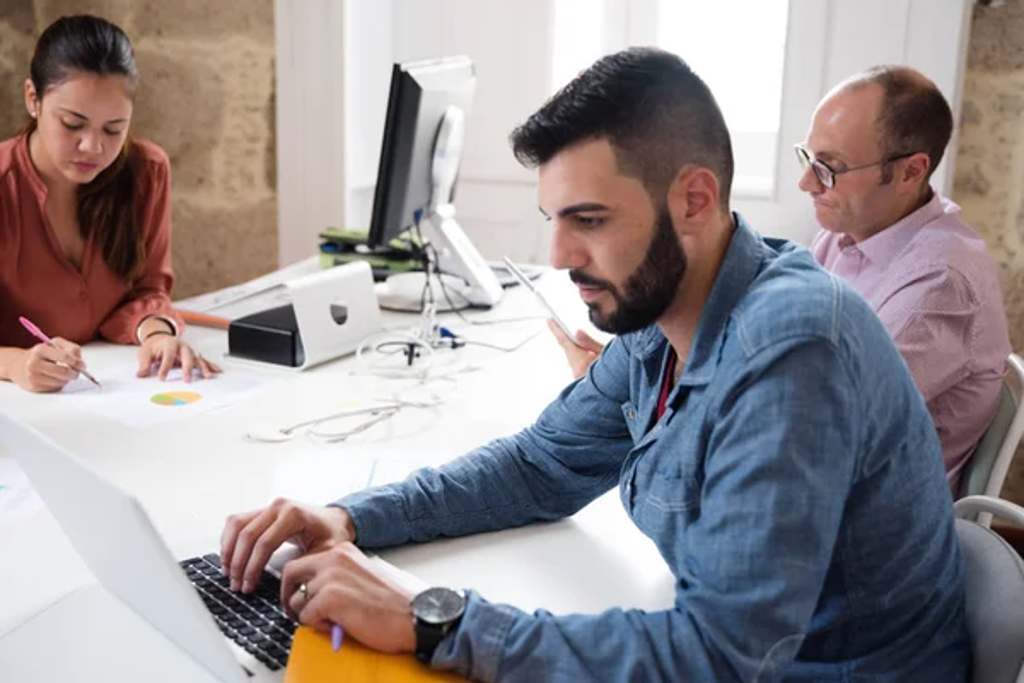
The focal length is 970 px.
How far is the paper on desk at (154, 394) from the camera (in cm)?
173.9
